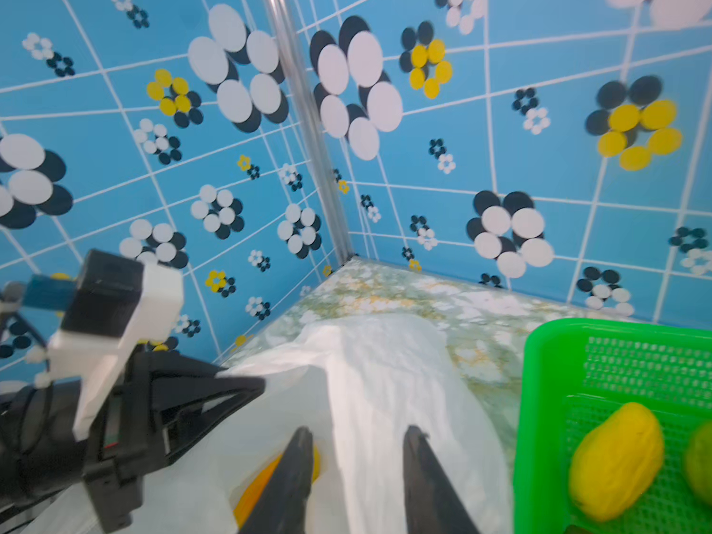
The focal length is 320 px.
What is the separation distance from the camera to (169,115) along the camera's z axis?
595 mm

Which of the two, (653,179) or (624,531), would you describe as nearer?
(624,531)

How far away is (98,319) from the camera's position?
0.157m

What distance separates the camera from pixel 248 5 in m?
0.662

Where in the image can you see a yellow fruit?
[257, 494]

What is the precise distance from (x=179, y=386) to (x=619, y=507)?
15.68 inches

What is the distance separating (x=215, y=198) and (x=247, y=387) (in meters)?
0.541

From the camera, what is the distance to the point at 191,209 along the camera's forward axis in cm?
65.3

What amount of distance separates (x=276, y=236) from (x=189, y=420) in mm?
605

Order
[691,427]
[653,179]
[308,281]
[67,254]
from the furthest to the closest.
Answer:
[308,281], [67,254], [653,179], [691,427]

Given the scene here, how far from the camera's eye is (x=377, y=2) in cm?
57.1

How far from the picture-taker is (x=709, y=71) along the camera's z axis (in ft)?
1.181

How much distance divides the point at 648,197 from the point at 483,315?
28.8 cm

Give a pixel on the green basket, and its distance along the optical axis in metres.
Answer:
(533,428), 0.316 metres

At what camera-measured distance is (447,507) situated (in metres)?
0.066

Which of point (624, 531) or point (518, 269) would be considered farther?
point (518, 269)

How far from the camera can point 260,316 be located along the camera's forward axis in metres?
0.815

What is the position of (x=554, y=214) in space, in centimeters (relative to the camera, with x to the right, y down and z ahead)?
(33.8, -8.5, 54.3)

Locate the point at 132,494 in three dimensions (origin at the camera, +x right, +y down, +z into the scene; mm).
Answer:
(-130, 124, 188)
